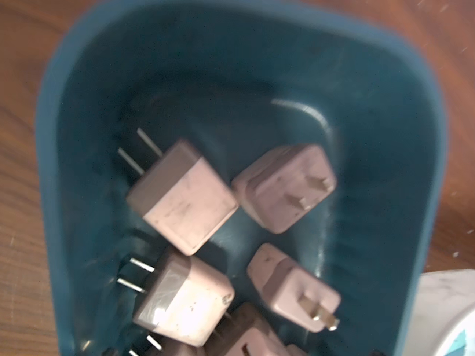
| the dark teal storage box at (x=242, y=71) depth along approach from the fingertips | 8.0 cm |
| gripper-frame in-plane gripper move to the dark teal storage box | right 0.2 cm and up 8.7 cm |
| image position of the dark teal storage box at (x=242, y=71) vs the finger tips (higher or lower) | higher |
